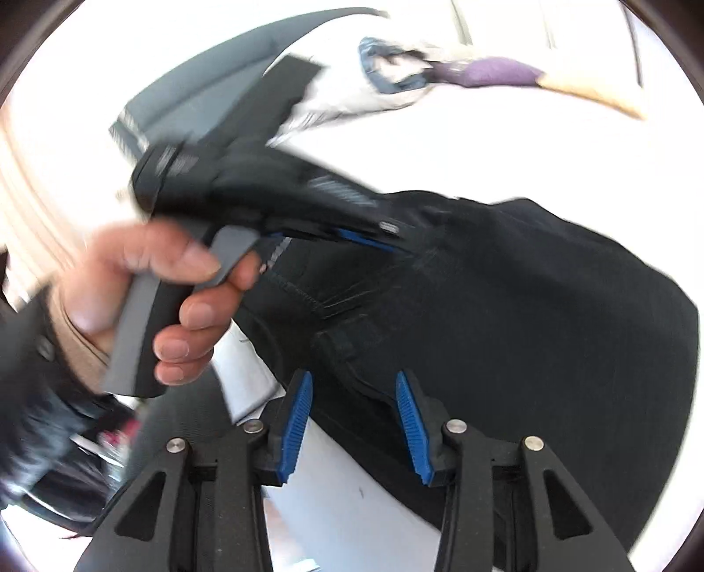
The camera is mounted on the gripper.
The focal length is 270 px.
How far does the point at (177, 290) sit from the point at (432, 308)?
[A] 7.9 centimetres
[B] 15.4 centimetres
B
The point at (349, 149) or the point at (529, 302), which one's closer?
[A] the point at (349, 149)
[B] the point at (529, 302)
B
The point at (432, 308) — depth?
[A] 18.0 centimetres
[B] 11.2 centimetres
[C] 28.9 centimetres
A
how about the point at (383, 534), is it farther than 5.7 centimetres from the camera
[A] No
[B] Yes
B
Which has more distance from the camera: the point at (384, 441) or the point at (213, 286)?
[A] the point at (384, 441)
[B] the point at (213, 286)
A
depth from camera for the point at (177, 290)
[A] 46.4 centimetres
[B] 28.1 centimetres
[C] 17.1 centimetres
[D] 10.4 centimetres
D
